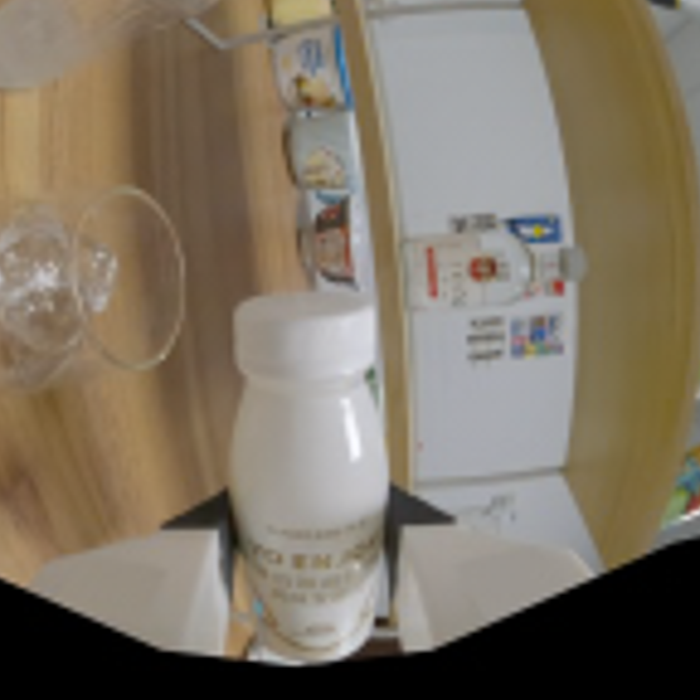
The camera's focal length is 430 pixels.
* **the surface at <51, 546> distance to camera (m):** 0.15
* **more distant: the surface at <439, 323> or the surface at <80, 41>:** surface at <439, 323>
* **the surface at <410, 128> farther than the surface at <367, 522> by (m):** 1.69
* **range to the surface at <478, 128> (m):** 1.75
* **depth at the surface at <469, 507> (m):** 2.29
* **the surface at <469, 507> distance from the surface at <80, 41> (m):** 2.56
